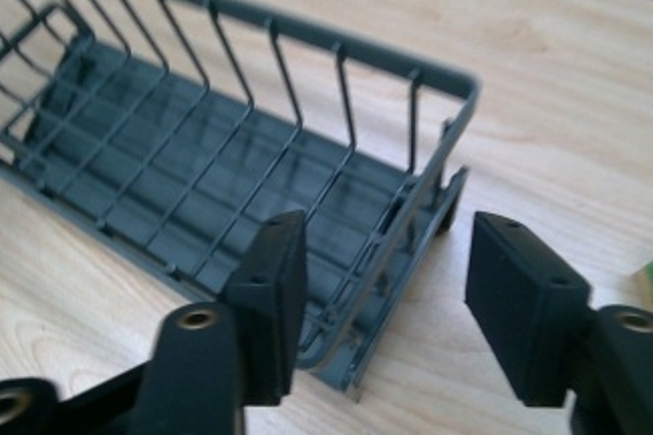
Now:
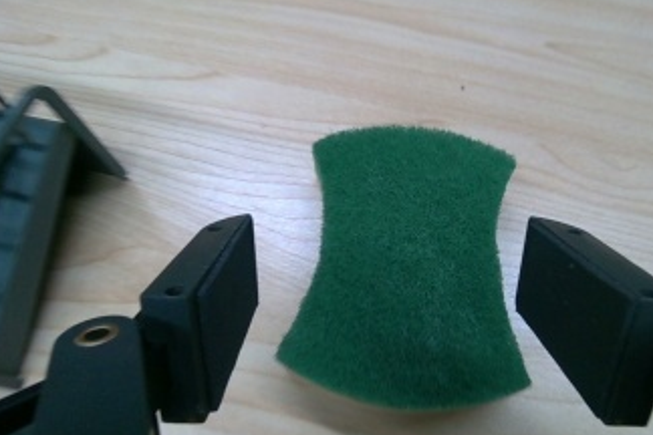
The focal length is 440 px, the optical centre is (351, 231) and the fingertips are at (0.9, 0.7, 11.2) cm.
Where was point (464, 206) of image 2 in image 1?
out of view
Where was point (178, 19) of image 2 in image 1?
[493, 74]
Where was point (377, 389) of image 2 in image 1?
out of view
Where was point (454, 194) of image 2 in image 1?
out of view
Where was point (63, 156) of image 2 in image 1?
[441, 217]
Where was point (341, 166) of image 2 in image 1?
out of view
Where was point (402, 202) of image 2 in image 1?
out of view
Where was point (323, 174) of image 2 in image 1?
out of view
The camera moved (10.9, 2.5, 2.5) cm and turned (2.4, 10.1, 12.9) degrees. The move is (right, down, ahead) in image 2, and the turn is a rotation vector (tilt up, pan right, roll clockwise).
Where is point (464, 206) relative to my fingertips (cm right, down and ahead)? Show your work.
In image 1: out of view, so can't triangulate
Depth ≈ 15.2 cm
Right of the camera = (x - centre x) * depth / focal length = (464 - 351) * 15.2 / 440 = 3.9 cm
Down from the camera = (y - centre y) * depth / focal length = (206 - 231) * 15.2 / 440 = -0.9 cm
From the fingertips = (right, down, depth) - fingertips = (3.9, -0.9, 15.2) - (0.9, 0.7, 11.2) = (3.0, -1.6, 4.0) cm
Between the fingers? no
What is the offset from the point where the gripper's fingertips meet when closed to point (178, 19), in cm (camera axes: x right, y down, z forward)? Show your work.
In image 1: (493, 74)
Lens distortion: small
Corrected for the turn = (493, 74) rotated by (-2.4, -10.1, -12.9) degrees = (376, 81)
Shift in x = 376 - 178 = 198 px
Pixels from centre = 376 - 351 = 25 px
Depth = (focal length * move right - pixels from centre * move ahead) / shift = (440 * 10.9 - 25 * 2.5) / 198 = (4796 - 62.5) / 198 = 4733.5 / 198 = 23.9 cm
Right of the camera ≈ -9.5 cm
Down from the camera ≈ -11.7 cm
From the fingertips = (right, down, depth) - fingertips = (-9.5, -11.7, 23.9) - (0.9, 0.7, 11.2) = (-10.4, -12.4, 12.7) cm
Between the fingers? no
